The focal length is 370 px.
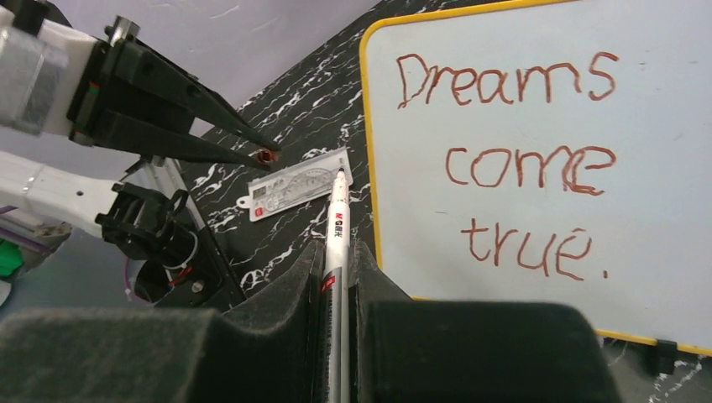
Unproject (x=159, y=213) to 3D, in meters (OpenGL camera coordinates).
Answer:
(-0.257, -0.011, -0.471)

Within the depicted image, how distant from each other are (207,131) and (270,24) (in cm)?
25.4

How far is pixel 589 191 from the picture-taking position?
284 millimetres

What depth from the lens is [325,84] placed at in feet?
2.285

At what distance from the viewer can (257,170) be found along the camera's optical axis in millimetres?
629

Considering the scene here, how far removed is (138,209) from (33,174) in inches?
4.70

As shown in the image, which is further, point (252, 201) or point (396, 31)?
point (252, 201)

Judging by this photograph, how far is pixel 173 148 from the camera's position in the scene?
0.241 metres

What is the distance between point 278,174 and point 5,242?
55.6 centimetres

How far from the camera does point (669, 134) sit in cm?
25.0

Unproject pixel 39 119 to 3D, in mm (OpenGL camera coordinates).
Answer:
(-148, 40, -168)

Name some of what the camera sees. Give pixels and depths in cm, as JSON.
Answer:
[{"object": "white marker", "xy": [337, 213], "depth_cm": 15.7}]

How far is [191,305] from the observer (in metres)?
0.519

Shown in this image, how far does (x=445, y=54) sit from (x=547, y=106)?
0.088 metres

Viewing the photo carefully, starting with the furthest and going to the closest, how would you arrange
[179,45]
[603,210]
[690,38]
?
[179,45] > [603,210] > [690,38]

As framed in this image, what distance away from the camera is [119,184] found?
46.0cm

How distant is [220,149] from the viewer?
10.36 inches

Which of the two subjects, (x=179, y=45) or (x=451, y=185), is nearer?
(x=451, y=185)
